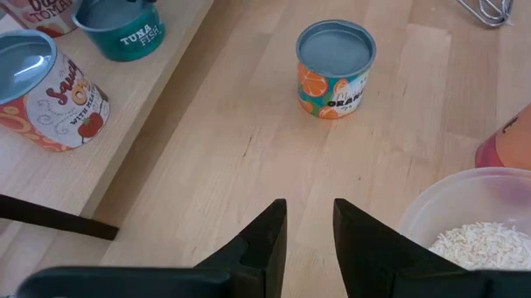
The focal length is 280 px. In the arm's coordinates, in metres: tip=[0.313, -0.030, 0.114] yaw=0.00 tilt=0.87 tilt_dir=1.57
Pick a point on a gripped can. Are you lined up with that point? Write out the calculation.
Gripped can: pixel (521, 147)
Spot straight below the gripper: (297, 263)
Gap right in the image ≈ 0.152 m
Gap up in the image ≈ 0.064 m
Image right, in the arm's axes = (cos(yaw), sin(yaw)) = (cos(0.00), sin(0.00)) = (1.000, 0.000)
Image up, in the arm's axes = (-sin(yaw), cos(yaw)) = (0.000, 1.000)
Move = gap right × image right + gap up × image up = 0.152 × (1.000, 0.000) + 0.064 × (0.000, 1.000) = (0.152, 0.064) m
Target = tip + move = (0.313, -0.030) + (0.152, 0.064) = (0.465, 0.034) m
Length of the move = √(0.152² + 0.064²) = 0.165 m
Lined up (within 0.02 m)? 0.165 ≥ 0.02, so no
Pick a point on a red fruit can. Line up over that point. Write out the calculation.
Red fruit can: pixel (44, 16)
Spot straight below the gripper: (297, 263)
Gap right in the image ≈ -0.220 m
Gap up in the image ≈ 0.194 m
Image right, in the arm's axes = (cos(yaw), sin(yaw)) = (cos(0.00), sin(0.00)) = (1.000, 0.000)
Image up, in the arm's axes = (-sin(yaw), cos(yaw)) = (0.000, 1.000)
Move = gap right × image right + gap up × image up = -0.220 × (1.000, 0.000) + 0.194 × (0.000, 1.000) = (-0.220, 0.194) m
Target = tip + move = (0.313, -0.030) + (-0.220, 0.194) = (0.093, 0.164) m
Length of the move = √((-0.220)² + 0.194²) = 0.293 m
Already lined up (within 0.02 m)? 0.293 ≥ 0.02, so no
